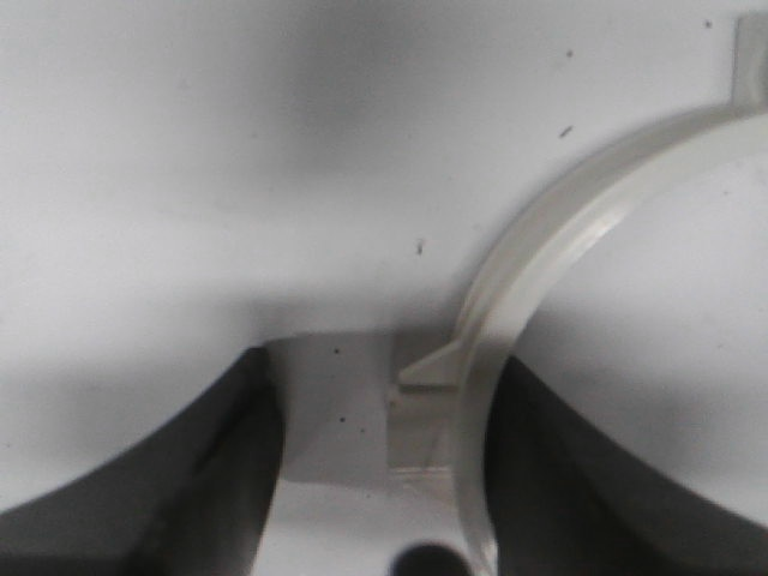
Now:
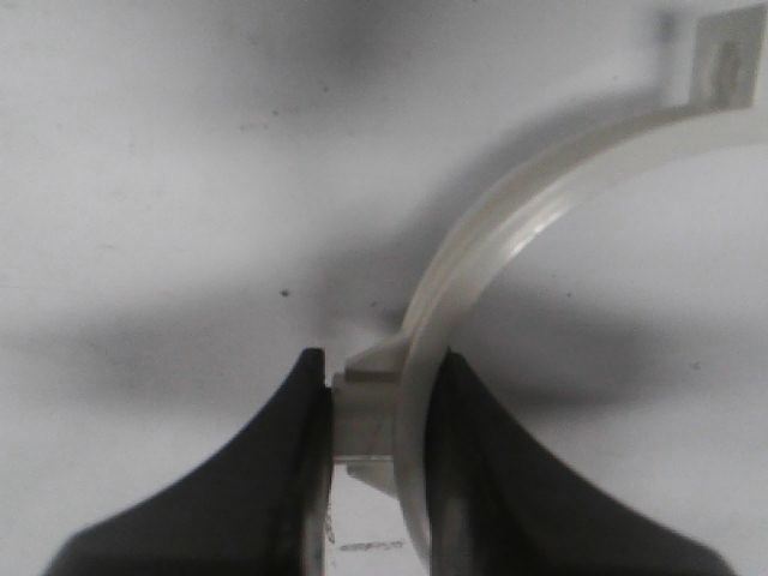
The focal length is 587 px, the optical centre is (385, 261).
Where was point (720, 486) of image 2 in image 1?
out of view
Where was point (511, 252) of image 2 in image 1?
moved
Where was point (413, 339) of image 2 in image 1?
moved
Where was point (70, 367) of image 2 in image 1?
out of view
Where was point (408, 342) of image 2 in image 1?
moved
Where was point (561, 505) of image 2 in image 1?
on the gripper
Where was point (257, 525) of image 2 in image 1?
on the gripper
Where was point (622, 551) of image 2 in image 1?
on the gripper
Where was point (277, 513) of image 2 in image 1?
on the gripper
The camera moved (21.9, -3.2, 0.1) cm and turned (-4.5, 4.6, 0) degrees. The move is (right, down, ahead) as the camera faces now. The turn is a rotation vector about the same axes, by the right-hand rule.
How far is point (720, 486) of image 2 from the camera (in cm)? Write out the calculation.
Same point in image 1: out of view, so can't triangulate
Depth ~ 15.9 cm
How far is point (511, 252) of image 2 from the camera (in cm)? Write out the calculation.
Same point in image 1: it moved, so can't triangulate
Depth ~ 11.6 cm
